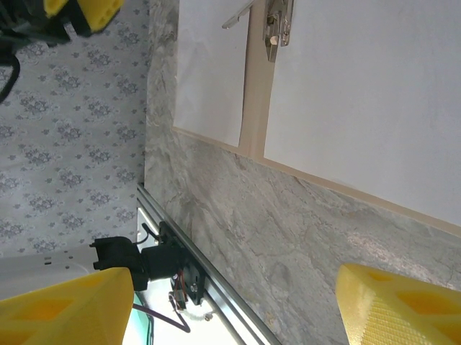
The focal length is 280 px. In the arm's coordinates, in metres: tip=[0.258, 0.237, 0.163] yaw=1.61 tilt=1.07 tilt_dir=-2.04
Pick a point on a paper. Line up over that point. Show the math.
Paper: at (212, 52)
Going straight down, the gripper lands at: (437, 227)
Gap right in the picture ~ -0.262 m
Gap up in the picture ~ 0.204 m
Picture right, in the arm's axes = (cos(yaw), sin(yaw)) = (cos(1.61), sin(1.61)) = (-0.039, 0.999)
Picture up, in the arm's axes = (-sin(yaw), cos(yaw)) = (-0.999, -0.039)
Move = gap right * picture right + gap up * picture up = -0.262 * (-0.039, 0.999) + 0.204 * (-0.999, -0.039) = (-0.194, -0.270) m
Goal = tip + move = (0.258, 0.237) + (-0.194, -0.270) = (0.064, -0.033) m
Distance to move = sqrt((-0.194)**2 + (-0.270)**2) = 0.332 m
Lined up already (within 0.02 m)? 0.332 >= 0.02, so no
